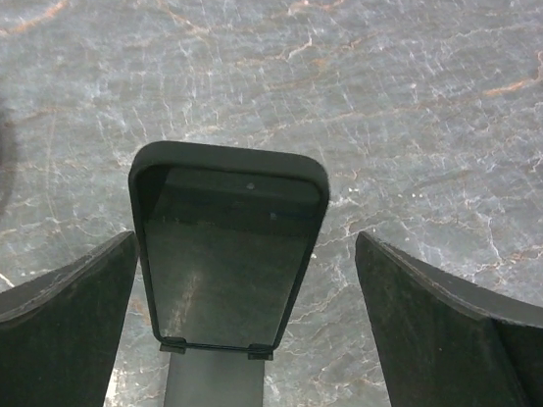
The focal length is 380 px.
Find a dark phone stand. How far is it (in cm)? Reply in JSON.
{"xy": [214, 387], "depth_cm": 27.5}
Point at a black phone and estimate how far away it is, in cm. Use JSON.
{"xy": [223, 246], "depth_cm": 16.4}
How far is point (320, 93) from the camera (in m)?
0.399
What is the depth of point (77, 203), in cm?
33.1
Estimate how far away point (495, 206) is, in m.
0.360
